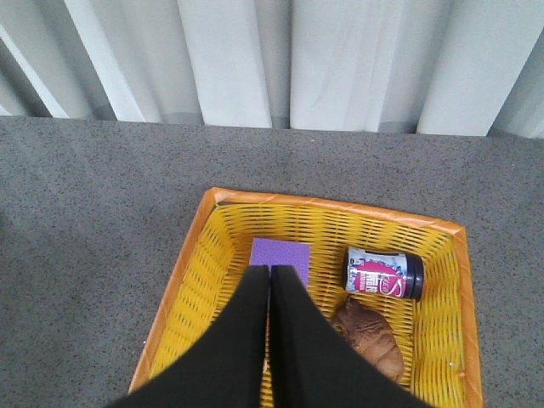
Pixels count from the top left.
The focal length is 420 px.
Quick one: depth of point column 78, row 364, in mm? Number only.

441

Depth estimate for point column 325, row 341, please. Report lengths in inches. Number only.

3

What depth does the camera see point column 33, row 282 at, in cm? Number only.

49

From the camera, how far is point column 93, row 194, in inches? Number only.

22

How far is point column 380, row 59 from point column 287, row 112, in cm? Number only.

16

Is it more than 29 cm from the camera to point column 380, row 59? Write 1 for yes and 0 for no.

1

